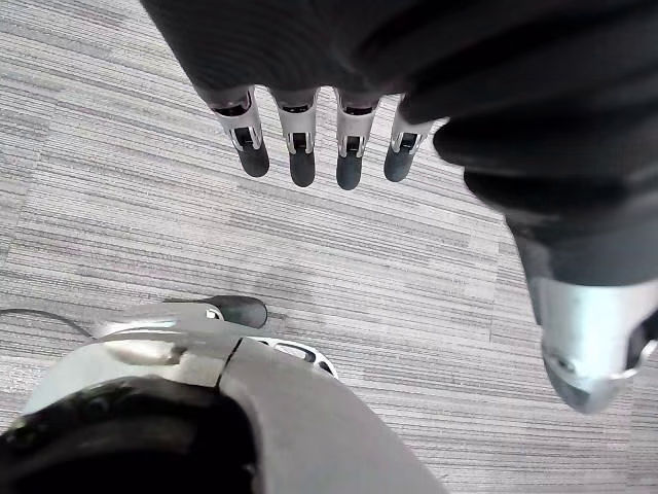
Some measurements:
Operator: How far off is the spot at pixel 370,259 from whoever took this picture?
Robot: About 0.63 metres from the camera.
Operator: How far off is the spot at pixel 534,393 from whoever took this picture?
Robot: About 0.71 metres from the camera.
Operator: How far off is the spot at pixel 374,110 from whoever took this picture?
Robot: About 0.13 metres from the camera.
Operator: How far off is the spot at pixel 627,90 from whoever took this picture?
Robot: About 0.05 metres from the camera.
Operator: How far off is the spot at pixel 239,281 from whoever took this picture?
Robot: About 0.57 metres from the camera.
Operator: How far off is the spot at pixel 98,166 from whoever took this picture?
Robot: About 0.52 metres from the camera.
